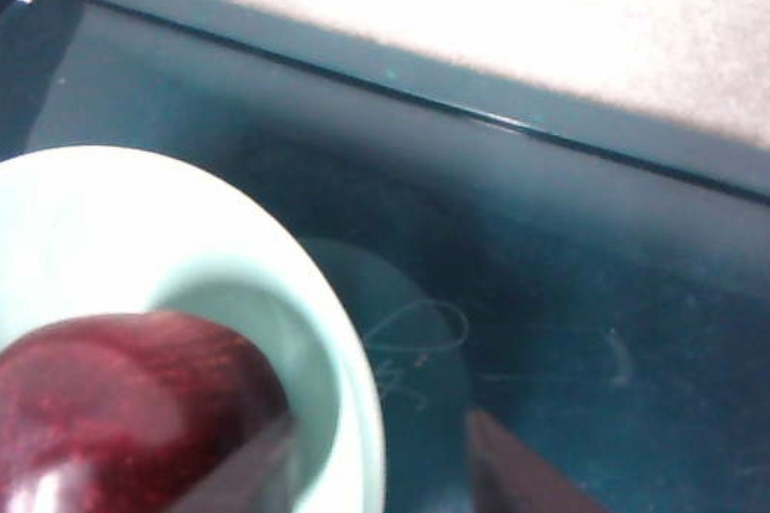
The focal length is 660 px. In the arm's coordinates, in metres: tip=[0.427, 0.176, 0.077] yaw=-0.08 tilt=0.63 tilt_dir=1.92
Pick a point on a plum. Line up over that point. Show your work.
Plum: at (105, 438)
Where the gripper would land: (384, 433)
Gap right in the image ≈ -0.044 m
Gap up in the image ≈ -0.001 m
Image right, in the arm's axes = (cos(yaw), sin(yaw)) = (cos(-0.08), sin(-0.08)) = (0.997, -0.080)
Image up, in the arm's axes = (-sin(yaw), cos(yaw)) = (0.080, 0.997)
Move = gap right × image right + gap up × image up = -0.044 × (0.997, -0.080) + (-0.001) × (0.080, 0.997) = (-0.044, 0.003) m
New position = tip + move = (0.427, 0.176) + (-0.044, 0.003) = (0.383, 0.179) m
Distance to move = √((-0.044)² + 0.003²) = 0.044 m
Already lined up (within 0.02 m)? 0.044 ≥ 0.02, so no
